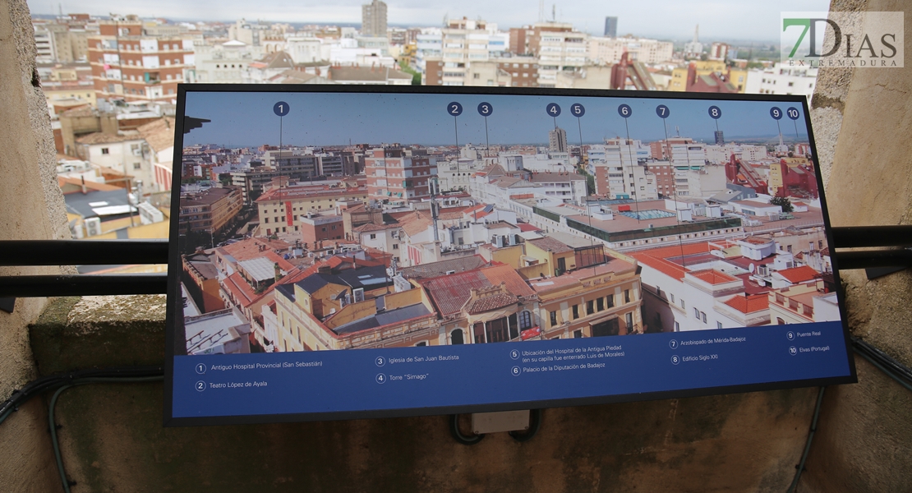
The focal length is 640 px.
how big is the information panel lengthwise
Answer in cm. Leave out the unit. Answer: 103.0
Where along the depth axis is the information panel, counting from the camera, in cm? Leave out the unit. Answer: 100.3
